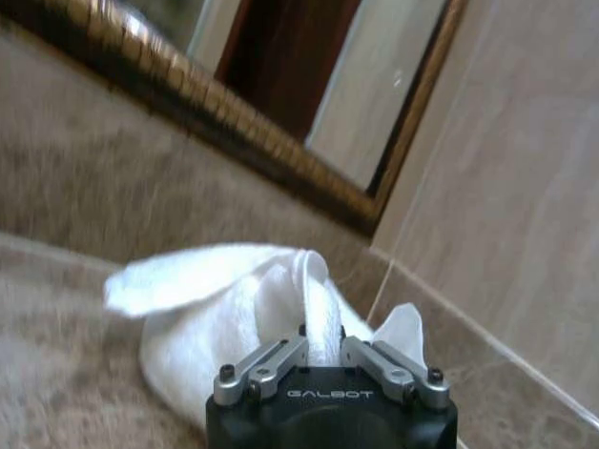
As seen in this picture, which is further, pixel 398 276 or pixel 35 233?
pixel 398 276

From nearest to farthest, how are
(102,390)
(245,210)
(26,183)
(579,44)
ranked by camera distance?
(102,390) < (26,183) < (245,210) < (579,44)

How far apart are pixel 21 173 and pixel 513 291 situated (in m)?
0.564

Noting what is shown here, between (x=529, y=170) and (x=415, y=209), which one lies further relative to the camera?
(x=415, y=209)

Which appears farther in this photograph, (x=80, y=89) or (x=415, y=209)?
(x=415, y=209)

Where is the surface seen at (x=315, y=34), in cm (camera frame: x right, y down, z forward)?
(3.9, -35.7, 78.2)

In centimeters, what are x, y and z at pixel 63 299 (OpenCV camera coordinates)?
(-16.8, 4.0, 22.2)

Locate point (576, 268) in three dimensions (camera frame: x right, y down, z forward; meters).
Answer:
(0.354, 0.042, 0.390)

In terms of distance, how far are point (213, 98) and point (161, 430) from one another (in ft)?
0.754

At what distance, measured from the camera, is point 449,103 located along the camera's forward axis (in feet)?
1.876

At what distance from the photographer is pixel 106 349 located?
20.8cm

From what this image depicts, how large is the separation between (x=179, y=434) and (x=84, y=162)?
19.8cm

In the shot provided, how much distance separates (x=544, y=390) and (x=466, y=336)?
0.098 meters

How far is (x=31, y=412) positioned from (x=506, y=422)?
48.0 centimetres

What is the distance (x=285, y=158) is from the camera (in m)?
0.381

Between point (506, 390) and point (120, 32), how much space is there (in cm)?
52.8

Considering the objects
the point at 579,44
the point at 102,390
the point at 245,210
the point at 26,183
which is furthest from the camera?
the point at 579,44

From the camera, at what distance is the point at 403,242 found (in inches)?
22.42

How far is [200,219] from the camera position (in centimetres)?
34.6

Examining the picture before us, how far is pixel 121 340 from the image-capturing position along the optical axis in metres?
0.221

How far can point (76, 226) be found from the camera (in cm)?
28.1

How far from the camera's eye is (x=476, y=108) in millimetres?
538

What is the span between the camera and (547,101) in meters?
0.461
